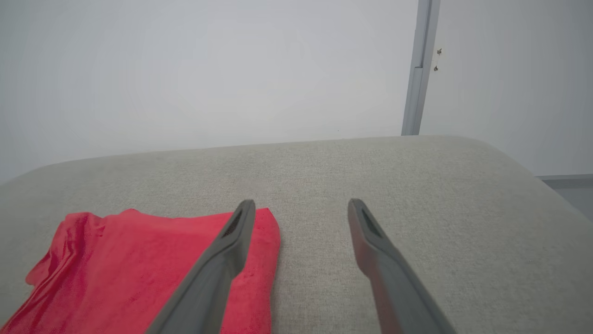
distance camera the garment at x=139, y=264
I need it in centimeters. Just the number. 18.4
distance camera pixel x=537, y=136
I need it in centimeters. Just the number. 65.2
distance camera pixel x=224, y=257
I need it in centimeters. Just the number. 7.6
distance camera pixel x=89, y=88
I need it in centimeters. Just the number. 62.6
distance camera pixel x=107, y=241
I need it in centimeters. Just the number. 21.0
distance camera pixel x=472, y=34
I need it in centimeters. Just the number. 53.3
